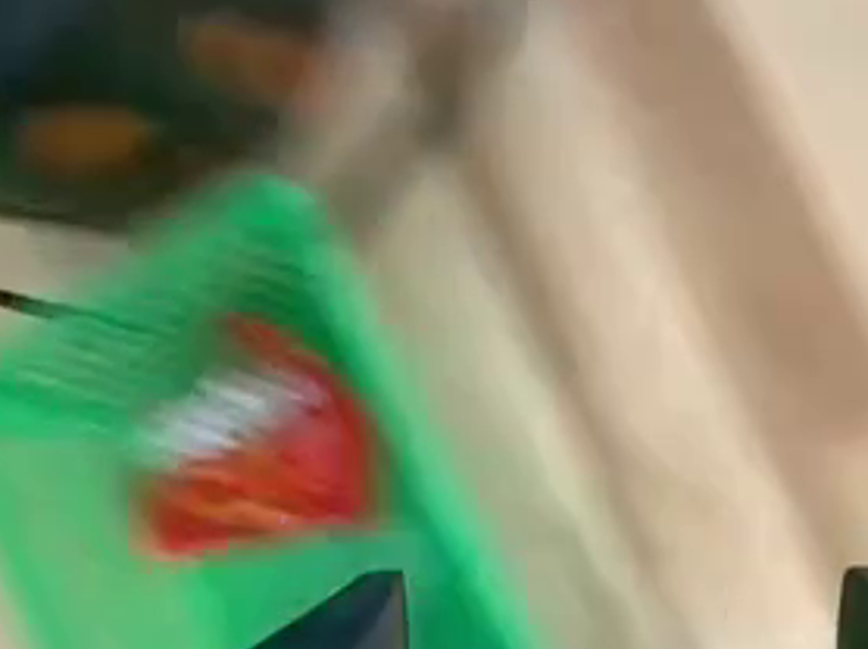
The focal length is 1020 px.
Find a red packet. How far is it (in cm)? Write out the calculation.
Pixel: (260, 457)
Opposite edges: (144, 450), (359, 409)
Size in pixels = √((359 - 144)² + (450 - 409)²) = 219 px
Actual size ≈ 6.3 cm
Depth = focal length × actual size / size in pixels = 1020 × 6.3 / 219 = 29.3 cm
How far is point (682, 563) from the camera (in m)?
0.280
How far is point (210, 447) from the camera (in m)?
0.280
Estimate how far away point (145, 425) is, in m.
0.301
